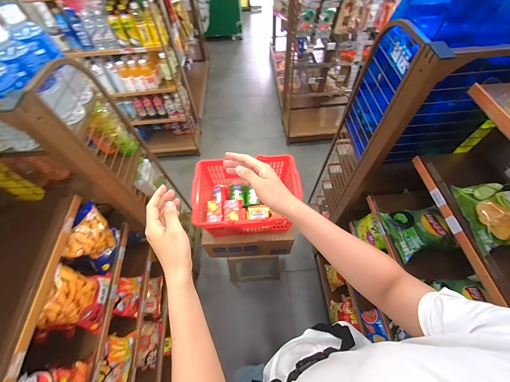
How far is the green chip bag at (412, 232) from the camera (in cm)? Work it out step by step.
Edges: (391, 238), (444, 219)
True span ≈ 17.4 cm
Span in pixels = √((444 − 391)² + (238 − 219)²) = 56 px
Focal length ≈ 240 px
Distance = focal length × true span / span in pixels = 240 × 17.4 / 56 = 74.6 cm
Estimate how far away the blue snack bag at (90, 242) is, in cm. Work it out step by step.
Edges: (94, 203), (72, 267)
True span ≈ 20.8 cm
Span in pixels = √((94 − 72)² + (267 − 203)²) = 68 px
Distance = focal length × true span / span in pixels = 240 × 20.8 / 68 = 73.4 cm
